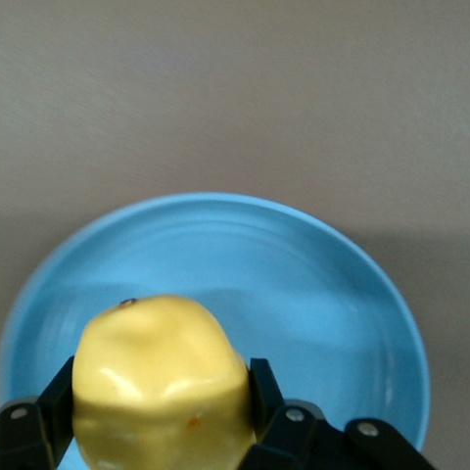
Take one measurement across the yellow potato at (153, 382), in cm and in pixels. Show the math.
Actual size ≈ 5.9 cm
Edge pixels: (72, 382), (248, 382)
Apparent size = 248 - 72 = 176 px
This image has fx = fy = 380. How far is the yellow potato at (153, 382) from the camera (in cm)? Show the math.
Depth = focal length · actual size / apparent size = 380 · 5.9 / 176 = 12.7 cm
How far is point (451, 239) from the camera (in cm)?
17.9
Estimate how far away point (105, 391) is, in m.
0.120
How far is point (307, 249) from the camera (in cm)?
17.4
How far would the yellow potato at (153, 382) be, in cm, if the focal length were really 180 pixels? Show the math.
Depth = focal length · actual size / apparent size = 180 · 5.9 / 176 = 6.0 cm
